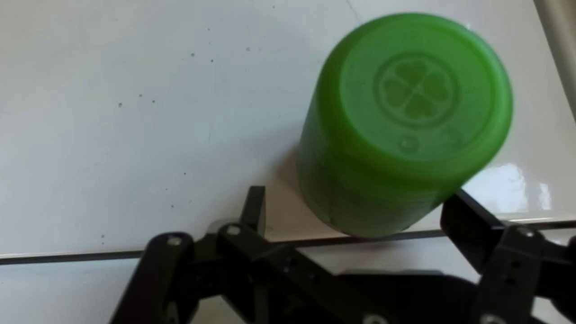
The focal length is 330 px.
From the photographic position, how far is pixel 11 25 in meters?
0.238

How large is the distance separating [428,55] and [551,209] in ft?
0.461

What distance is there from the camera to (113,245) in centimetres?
18.8

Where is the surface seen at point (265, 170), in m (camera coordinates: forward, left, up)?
(0.193, 0.015, -0.004)

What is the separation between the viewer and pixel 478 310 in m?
0.072

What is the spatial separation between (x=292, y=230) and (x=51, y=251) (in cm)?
14.0

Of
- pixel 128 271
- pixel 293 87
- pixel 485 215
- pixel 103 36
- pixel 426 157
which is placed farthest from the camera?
pixel 103 36

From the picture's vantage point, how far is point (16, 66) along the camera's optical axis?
22.8 cm

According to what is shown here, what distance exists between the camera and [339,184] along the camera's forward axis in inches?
4.32

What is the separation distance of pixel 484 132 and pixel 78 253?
0.209 meters

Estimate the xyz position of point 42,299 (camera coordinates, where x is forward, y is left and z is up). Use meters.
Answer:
(0.182, 0.136, -0.075)

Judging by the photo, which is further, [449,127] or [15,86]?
[15,86]

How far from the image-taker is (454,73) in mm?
93

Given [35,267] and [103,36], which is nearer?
[35,267]

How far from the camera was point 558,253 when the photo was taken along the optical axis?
0.365ft

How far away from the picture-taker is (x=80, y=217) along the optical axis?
0.638 feet

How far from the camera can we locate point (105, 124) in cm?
21.0

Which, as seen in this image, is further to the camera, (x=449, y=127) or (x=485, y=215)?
(x=485, y=215)

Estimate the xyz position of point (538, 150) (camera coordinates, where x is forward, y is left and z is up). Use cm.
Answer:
(18.7, -14.1, 0.7)

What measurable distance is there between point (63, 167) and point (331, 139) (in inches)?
7.34

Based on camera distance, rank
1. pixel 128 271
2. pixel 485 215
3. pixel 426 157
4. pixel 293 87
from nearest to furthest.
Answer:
1. pixel 426 157
2. pixel 485 215
3. pixel 128 271
4. pixel 293 87

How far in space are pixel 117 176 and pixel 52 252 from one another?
0.055 m

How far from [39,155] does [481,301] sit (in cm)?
24.3
